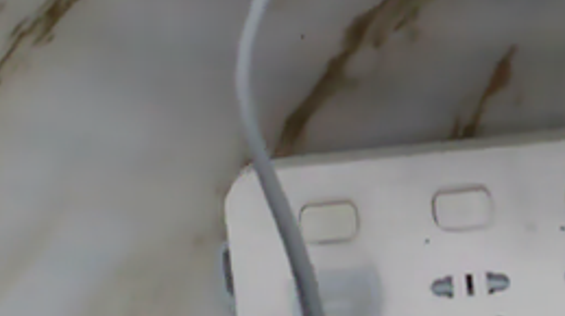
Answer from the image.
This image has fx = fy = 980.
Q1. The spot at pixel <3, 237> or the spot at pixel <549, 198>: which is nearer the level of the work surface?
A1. spot at pixel <3, 237>

